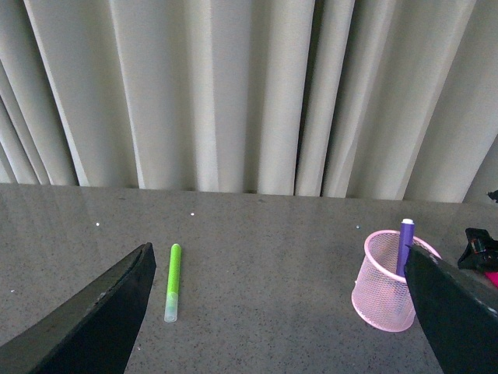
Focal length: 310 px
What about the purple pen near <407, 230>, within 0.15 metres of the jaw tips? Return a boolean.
false
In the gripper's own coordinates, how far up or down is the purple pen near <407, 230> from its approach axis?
down: 0.169 metres
